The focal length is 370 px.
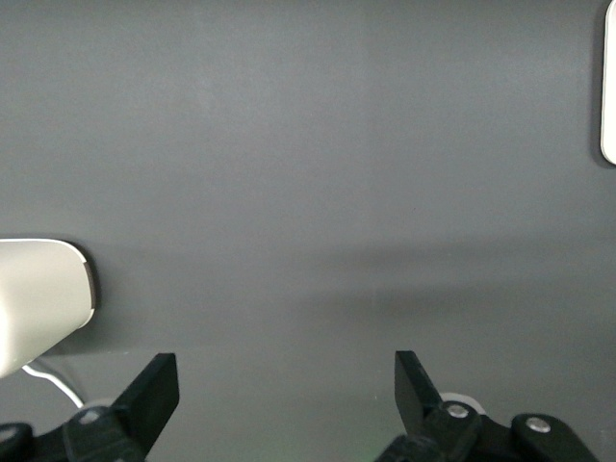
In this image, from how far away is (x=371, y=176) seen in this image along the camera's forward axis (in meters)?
0.504

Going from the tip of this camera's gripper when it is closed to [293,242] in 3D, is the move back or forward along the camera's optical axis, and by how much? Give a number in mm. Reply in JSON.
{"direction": "forward", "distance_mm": 360}

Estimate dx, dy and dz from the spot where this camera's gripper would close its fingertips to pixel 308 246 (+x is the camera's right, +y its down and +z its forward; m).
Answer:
(0.007, -0.046, 0.361)

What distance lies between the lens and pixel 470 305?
1.773 feet

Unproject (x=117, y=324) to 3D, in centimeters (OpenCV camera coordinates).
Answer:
(-28.8, 13.4, 55.2)

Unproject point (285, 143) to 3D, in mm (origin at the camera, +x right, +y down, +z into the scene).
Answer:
(-34, -121, 497)

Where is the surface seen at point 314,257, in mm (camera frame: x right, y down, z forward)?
(5, 31, 528)

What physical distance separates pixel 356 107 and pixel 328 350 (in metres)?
0.349

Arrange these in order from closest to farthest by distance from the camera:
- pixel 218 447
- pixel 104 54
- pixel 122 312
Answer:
pixel 104 54, pixel 122 312, pixel 218 447

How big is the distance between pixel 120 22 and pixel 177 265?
0.323 meters

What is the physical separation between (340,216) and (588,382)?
1.510 ft

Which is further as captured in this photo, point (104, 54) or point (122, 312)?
point (122, 312)

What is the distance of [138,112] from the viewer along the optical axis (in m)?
0.490

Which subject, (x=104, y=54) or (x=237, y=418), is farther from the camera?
(x=237, y=418)

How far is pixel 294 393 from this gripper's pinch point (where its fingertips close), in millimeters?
446

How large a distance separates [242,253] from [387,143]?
25.0cm

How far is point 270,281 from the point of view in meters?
0.536

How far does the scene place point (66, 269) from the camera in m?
0.482

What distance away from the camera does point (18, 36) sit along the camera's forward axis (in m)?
0.472

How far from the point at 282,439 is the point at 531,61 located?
0.648 meters

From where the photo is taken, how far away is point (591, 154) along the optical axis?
19.53 inches

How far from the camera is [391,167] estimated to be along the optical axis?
50.2 cm

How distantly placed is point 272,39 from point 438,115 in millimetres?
234

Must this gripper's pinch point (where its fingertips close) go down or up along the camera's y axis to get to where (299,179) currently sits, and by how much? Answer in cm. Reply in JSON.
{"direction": "up", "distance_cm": 13.8}

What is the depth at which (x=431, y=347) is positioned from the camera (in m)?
0.554

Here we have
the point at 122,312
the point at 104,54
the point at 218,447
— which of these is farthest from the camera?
the point at 218,447
